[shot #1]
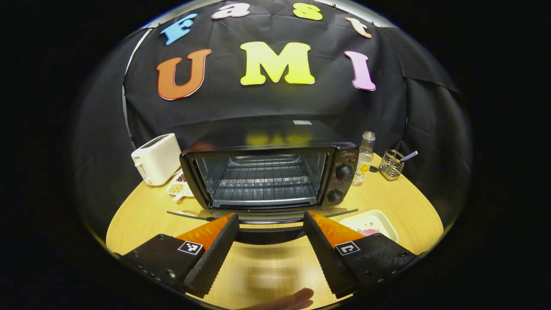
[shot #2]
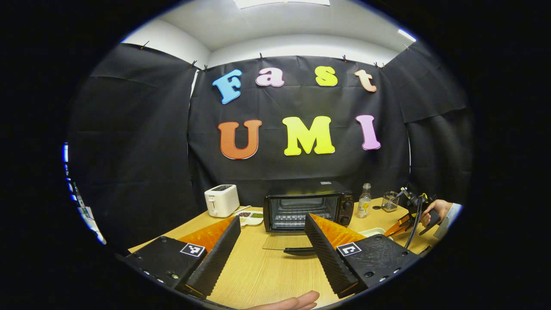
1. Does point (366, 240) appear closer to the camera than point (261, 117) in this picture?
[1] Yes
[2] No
1
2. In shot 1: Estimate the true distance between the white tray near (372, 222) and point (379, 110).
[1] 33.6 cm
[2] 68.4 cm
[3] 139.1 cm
2
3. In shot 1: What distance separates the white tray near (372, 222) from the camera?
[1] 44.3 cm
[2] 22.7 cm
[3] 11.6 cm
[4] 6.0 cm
2
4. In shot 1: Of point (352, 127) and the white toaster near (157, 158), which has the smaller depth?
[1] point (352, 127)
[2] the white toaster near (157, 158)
2
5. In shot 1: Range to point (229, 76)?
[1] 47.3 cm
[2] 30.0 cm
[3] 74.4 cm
1
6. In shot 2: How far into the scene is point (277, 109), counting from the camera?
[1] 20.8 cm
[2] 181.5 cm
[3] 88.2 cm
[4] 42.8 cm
3
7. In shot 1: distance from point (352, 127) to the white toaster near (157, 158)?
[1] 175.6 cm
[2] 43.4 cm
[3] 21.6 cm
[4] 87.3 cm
4
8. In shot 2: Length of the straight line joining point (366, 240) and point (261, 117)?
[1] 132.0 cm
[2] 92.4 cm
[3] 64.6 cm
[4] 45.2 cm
2
